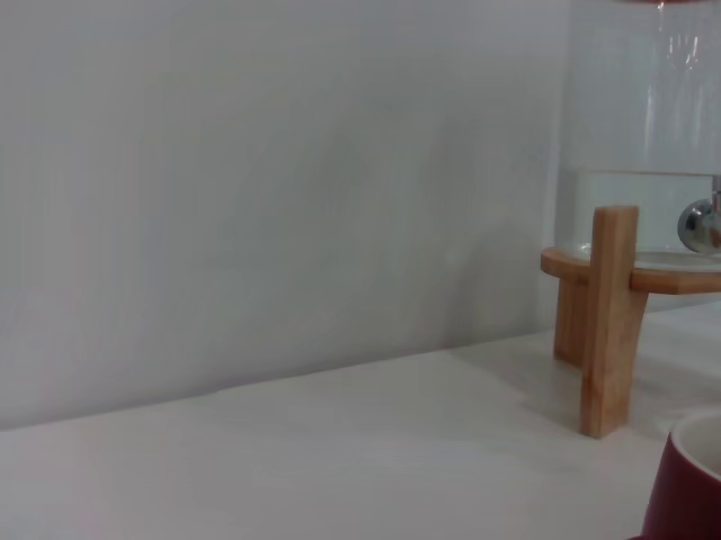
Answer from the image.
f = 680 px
Which is at a greater distance from the camera, pixel (147, 416) or pixel (442, 318)? Use a full sentence.
Answer: Between pixel (147, 416) and pixel (442, 318), the greater distance from the camera belongs to pixel (442, 318).
Which is at a greater distance from the camera, pixel (617, 222) or pixel (152, 304)? Use a full sentence.
Answer: Between pixel (617, 222) and pixel (152, 304), the greater distance from the camera belongs to pixel (152, 304).
Which is at a greater distance from the camera, pixel (535, 56) or pixel (50, 345)? Use a full sentence.
Answer: Between pixel (535, 56) and pixel (50, 345), the greater distance from the camera belongs to pixel (535, 56).
At what distance from the camera does pixel (37, 156) appear? Use a full sentence.
Answer: In this image, the depth of pixel (37, 156) is roughly 41.9 centimeters.
